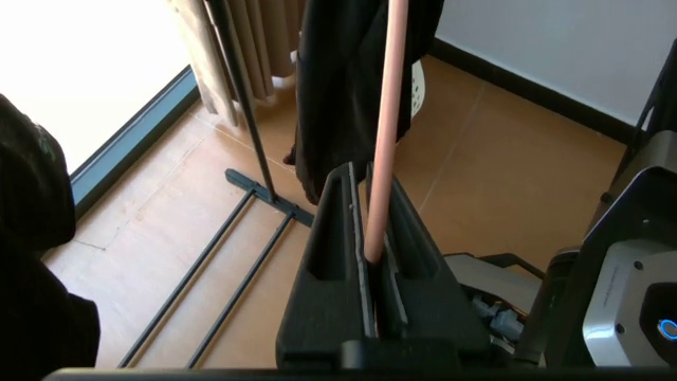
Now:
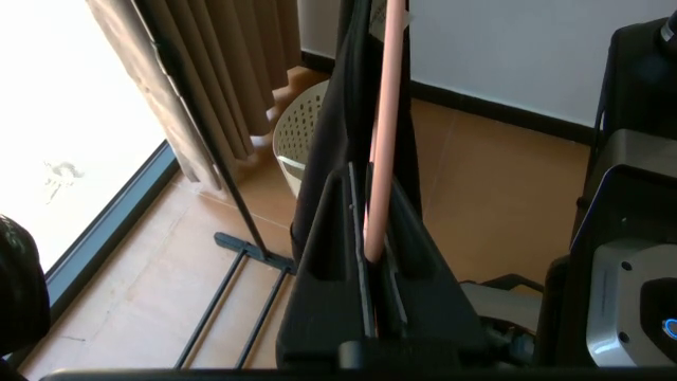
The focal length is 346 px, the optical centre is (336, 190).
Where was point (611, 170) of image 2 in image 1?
[646, 171]
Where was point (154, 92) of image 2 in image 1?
[184, 14]
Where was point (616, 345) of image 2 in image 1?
[610, 334]
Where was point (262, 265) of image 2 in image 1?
[269, 207]
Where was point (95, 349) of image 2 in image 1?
[104, 260]
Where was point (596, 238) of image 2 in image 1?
[613, 234]
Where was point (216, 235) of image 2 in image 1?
[227, 171]
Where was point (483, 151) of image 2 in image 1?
[506, 129]
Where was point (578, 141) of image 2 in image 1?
[604, 133]
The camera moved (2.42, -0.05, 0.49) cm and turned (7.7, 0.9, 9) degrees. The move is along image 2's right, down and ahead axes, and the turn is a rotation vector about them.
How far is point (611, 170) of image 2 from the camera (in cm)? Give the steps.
Same point in image 1: (646, 171)
Lens distortion: small
With the camera's turn undone = (646, 171) rotated by (-7.7, -0.9, -9) degrees = (631, 170)
Parallax in x = 631 - 611 = 20 px
Pixels from centre = 631 - 336 = 295 px
Depth = (focal length × move right - pixels from centre × move ahead) / parallax = (346 × 2.42 - 295 × 0.49) / 20 = (837.32 - 144.55) / 20 = 692.77 / 20 = 34.6 cm
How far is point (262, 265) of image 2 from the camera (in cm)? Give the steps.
Same point in image 1: (269, 207)
Lens distortion: small
With the camera's turn undone = (269, 207) rotated by (-7.7, -0.9, -9) degrees = (269, 265)
Parallax in x = 269 - 262 = 7 px, too small to triangulate
Estimated depth ≈ 115.7 cm
